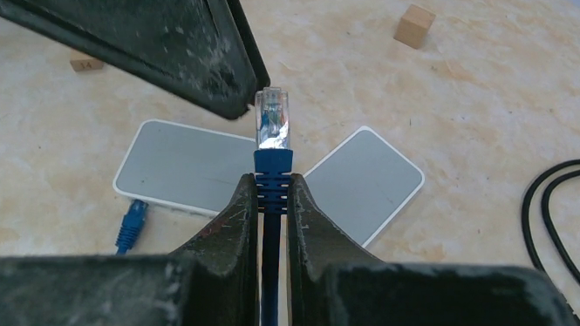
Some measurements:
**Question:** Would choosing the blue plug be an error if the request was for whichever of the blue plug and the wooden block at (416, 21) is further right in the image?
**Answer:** Yes.

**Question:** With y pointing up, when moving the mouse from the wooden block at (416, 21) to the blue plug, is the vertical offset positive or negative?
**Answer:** Negative.

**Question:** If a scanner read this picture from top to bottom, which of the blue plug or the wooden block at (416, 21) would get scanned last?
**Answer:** The blue plug.

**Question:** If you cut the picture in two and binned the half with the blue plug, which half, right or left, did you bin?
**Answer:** Left.

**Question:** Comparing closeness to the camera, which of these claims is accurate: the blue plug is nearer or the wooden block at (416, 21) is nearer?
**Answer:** The blue plug is nearer.

